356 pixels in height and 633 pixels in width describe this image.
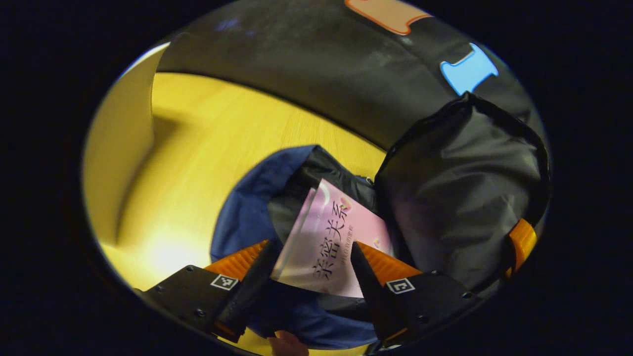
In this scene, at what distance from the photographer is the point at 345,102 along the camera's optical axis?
0.327 m

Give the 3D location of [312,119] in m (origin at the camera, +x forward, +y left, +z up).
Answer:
(0.382, 0.007, 0.181)

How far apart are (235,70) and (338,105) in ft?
0.850

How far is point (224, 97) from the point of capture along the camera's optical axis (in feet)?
0.875

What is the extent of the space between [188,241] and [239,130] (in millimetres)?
240

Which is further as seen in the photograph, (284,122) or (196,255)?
(284,122)

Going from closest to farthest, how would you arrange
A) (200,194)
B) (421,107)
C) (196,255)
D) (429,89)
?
(196,255) → (200,194) → (429,89) → (421,107)

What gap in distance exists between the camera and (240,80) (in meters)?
0.255

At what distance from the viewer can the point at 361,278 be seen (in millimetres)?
94

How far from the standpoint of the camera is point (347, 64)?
224 mm

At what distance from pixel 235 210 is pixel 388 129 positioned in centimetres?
44.4

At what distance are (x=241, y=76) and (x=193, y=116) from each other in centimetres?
14.0

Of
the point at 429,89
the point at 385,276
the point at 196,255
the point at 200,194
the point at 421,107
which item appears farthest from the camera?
the point at 421,107

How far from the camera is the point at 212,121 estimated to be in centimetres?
24.2

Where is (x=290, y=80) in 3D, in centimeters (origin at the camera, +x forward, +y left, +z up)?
(26.7, 5.4, 24.0)

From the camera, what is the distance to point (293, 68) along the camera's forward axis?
0.775ft

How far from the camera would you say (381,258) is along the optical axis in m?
0.104

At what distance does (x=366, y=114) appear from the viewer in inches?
14.22

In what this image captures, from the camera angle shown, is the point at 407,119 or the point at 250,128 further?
the point at 407,119

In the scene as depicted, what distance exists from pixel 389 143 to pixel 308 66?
36.2cm

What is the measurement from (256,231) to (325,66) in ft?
1.115

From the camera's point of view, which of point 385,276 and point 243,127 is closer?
point 385,276

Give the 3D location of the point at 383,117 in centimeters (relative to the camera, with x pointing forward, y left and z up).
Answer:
(36.6, -18.0, 19.2)
